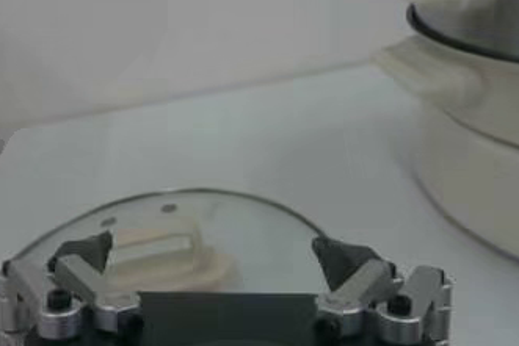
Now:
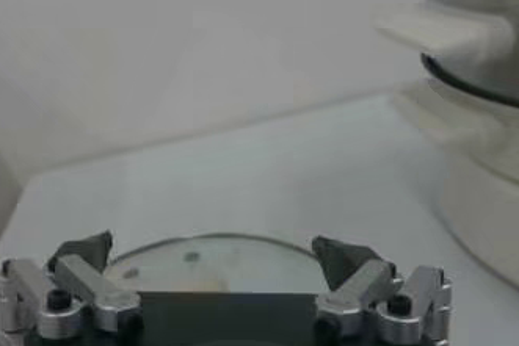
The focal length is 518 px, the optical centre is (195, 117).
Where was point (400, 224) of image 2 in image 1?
[377, 185]
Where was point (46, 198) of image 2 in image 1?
[27, 152]
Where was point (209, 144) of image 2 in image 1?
[193, 107]
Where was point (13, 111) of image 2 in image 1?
out of view
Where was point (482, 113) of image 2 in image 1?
[462, 67]
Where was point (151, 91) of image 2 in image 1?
[137, 51]
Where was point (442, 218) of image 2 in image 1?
[419, 180]
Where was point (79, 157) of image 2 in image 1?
[62, 115]
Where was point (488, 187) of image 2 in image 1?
[464, 144]
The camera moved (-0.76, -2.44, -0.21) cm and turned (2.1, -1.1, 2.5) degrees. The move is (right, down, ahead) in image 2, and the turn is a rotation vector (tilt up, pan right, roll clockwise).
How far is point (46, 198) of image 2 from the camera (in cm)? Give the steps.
Match in image 1: (27, 152)
Lens distortion: small
Corrected for the turn = (27, 152) rotated by (-2.1, 1.1, -2.5) degrees = (39, 178)
Shift in y = 178 − 198 = -20 px
Pixels from centre = 178 − 117 = 61 px
Depth = (focal length × move down − pixels from centre × move ahead) / shift = (518 × (-2.44) − 61 × (-0.21)) / (-20) = (-1263.92 − (-12.81)) / (-20) = -1251.11 / (-20) = 62.6 cm
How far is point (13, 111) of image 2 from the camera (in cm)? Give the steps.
Match in image 1: out of view, so can't triangulate
Estimated depth ≈ 67.3 cm
